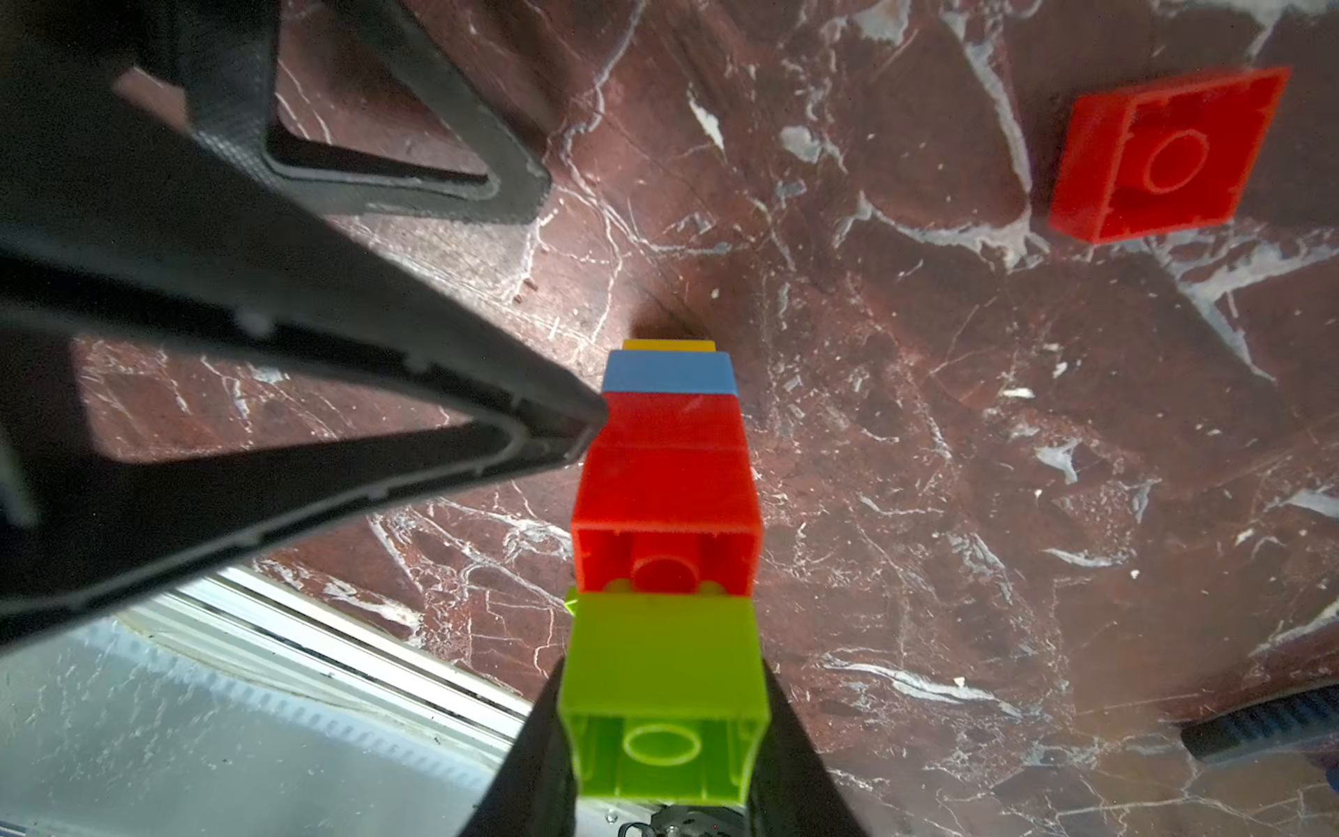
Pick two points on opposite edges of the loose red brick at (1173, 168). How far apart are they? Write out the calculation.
Actual size ≈ 3.6 cm
Edges: (1159, 80), (1183, 230)
Size in pixels = √((1183 - 1159)² + (230 - 80)²) = 152 px
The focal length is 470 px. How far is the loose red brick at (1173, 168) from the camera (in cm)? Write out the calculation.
Depth = focal length · actual size / size in pixels = 470 · 3.6 / 152 = 11.1 cm
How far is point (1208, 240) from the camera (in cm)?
14.4
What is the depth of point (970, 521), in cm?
20.7
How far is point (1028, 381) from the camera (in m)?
0.171
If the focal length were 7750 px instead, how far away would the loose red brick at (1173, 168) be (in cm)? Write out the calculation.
Depth = focal length · actual size / size in pixels = 7750 · 3.6 / 152 = 183.6 cm
